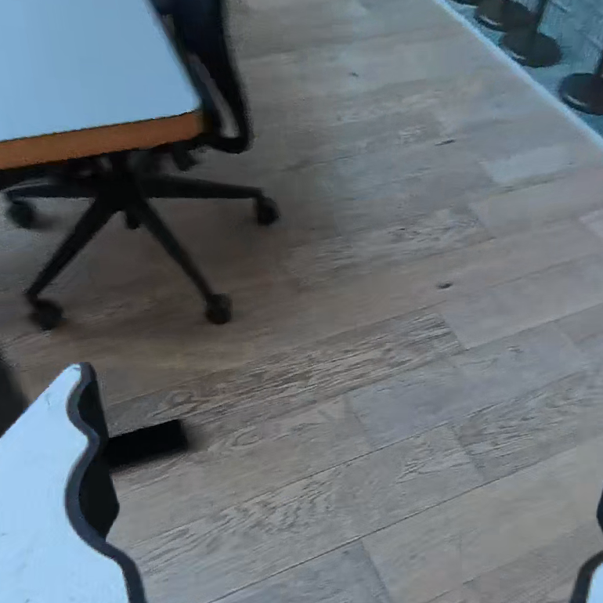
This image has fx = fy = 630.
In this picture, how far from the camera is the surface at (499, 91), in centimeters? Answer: ~239.7 centimeters
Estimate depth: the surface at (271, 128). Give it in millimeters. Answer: ~2182 millimeters
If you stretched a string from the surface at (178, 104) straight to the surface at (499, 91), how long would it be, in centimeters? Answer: ~190.6 centimeters
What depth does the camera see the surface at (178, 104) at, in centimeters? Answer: ~78.5 centimeters
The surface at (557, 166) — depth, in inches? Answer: ~81.8 inches
